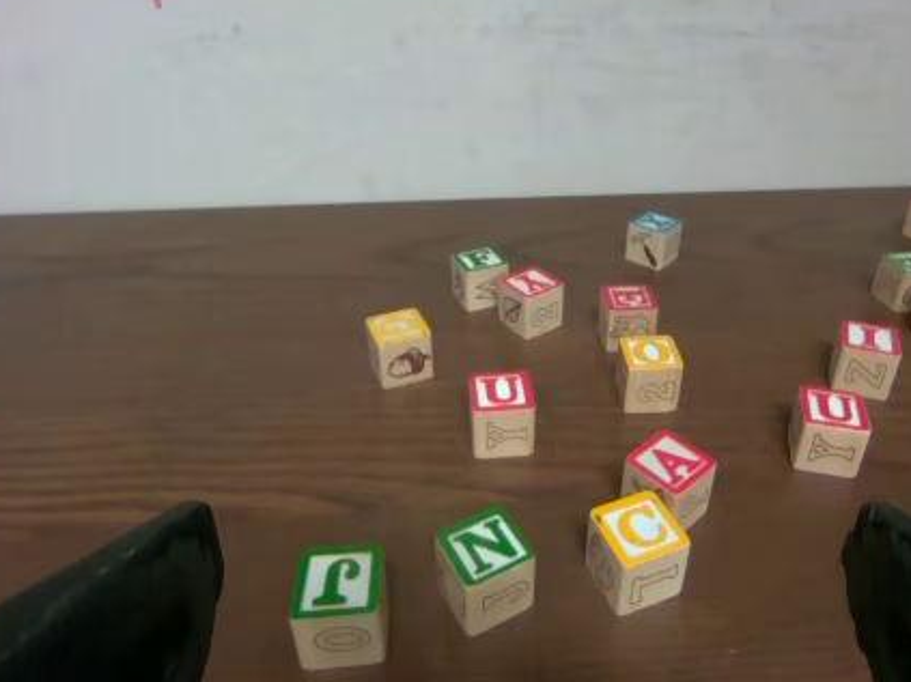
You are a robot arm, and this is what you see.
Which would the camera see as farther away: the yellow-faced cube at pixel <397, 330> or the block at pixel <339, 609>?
yellow-faced cube
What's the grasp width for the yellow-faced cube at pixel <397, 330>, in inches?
1.3
